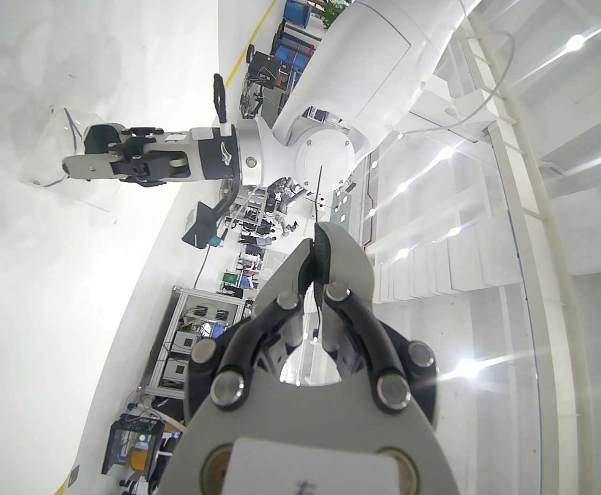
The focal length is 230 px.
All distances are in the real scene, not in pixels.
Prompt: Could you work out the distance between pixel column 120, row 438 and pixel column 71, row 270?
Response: Approx. 3.14 m.

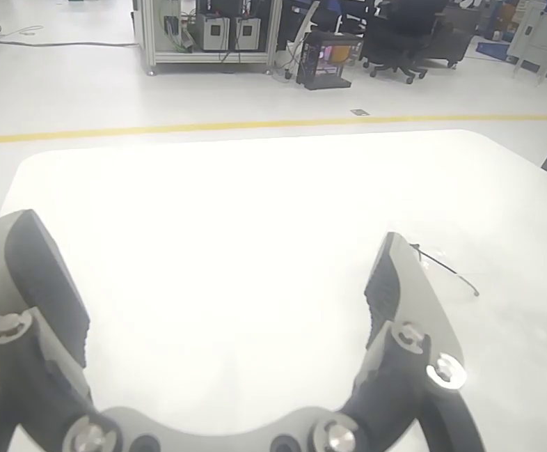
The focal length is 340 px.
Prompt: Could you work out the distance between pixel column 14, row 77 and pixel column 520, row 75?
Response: Approx. 6.30 m.

